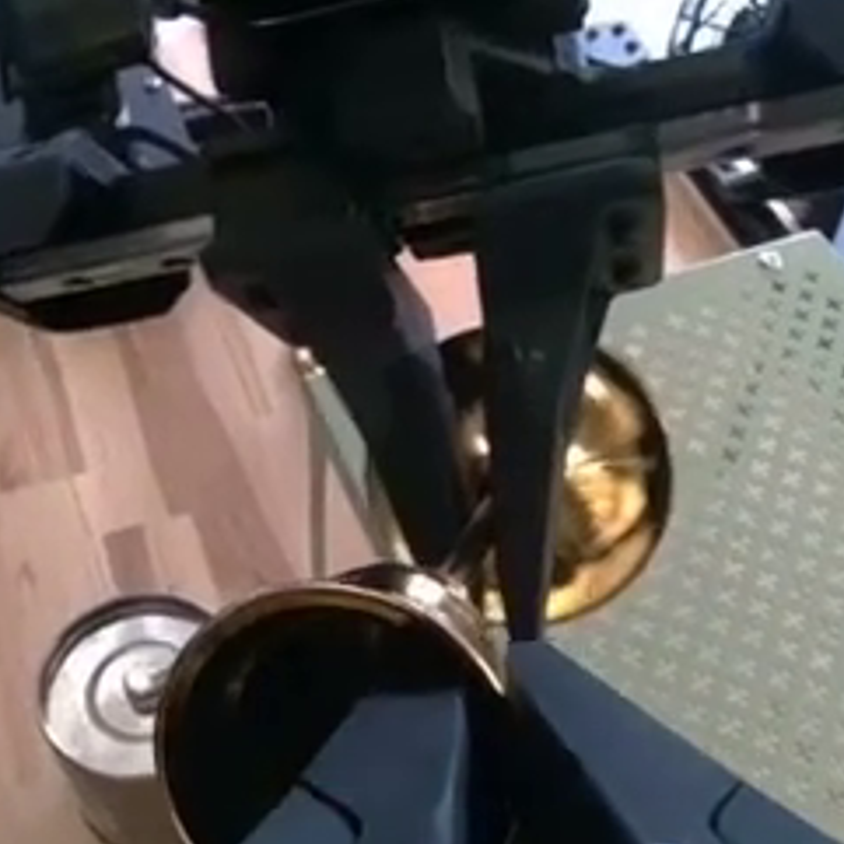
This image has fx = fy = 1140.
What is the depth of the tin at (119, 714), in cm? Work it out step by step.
Actual size ≈ 9.7 cm
Opposite edges: (108, 841), (130, 596)
Size in the image = √((130 - 108)² + (841 - 596)²) = 246 px
Distance from the camera = focal length × actual size / size in the image = 1140 × 9.7 / 246 = 45.0 cm
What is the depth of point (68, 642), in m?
0.421
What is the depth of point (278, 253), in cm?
18.7
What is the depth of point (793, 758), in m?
0.337
